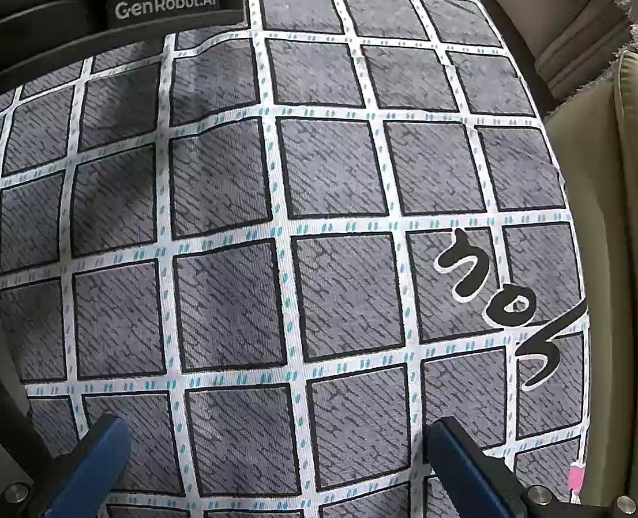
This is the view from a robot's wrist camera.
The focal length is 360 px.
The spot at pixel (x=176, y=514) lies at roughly 93mm from the camera.
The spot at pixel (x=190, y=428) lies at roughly 101mm from the camera.
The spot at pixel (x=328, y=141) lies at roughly 124mm from the camera.
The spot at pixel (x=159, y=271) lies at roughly 110mm from the camera.
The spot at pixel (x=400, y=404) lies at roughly 110mm from the camera.
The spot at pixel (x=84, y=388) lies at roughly 99mm from the camera.
